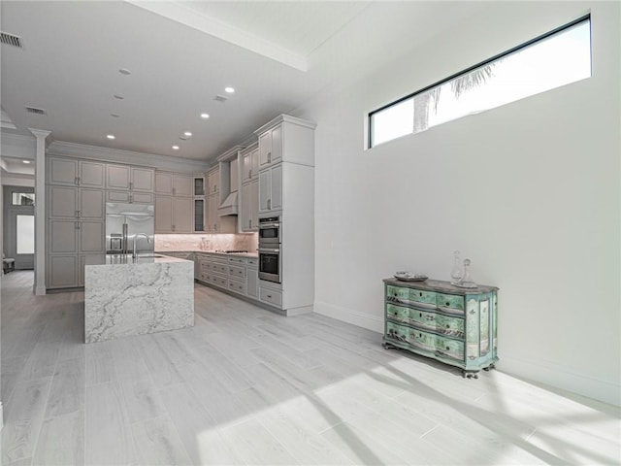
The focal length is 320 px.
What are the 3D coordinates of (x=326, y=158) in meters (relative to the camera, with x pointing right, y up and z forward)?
(0.23, 1.07, 4.60)

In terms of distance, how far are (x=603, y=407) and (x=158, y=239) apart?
26.4ft

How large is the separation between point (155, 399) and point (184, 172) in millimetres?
6715

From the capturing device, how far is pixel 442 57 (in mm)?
3125

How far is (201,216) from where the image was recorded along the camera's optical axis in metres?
7.99

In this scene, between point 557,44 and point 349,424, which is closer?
point 349,424

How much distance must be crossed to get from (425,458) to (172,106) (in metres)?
5.12

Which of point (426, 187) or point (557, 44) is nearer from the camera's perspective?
point (557, 44)

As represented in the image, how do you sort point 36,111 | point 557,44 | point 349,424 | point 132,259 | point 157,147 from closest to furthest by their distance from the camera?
1. point 349,424
2. point 557,44
3. point 132,259
4. point 36,111
5. point 157,147

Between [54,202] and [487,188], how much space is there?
25.0ft

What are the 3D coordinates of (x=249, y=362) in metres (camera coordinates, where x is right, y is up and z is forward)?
(-0.53, -1.14, 2.80)

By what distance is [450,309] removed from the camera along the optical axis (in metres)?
2.57

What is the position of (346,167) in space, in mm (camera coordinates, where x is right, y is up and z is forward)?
(482, 867, 4227)

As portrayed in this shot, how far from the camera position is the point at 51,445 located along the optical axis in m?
1.67

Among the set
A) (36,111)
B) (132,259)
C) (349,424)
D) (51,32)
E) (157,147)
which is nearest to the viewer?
(349,424)

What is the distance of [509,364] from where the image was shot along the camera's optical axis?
2.55 metres

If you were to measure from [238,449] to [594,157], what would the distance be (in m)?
2.85

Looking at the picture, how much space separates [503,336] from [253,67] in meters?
3.73

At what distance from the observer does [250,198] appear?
5.64m

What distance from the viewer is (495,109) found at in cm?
268

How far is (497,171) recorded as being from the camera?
2.66 metres

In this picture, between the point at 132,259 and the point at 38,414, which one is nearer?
the point at 38,414

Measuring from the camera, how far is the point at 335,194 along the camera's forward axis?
174 inches
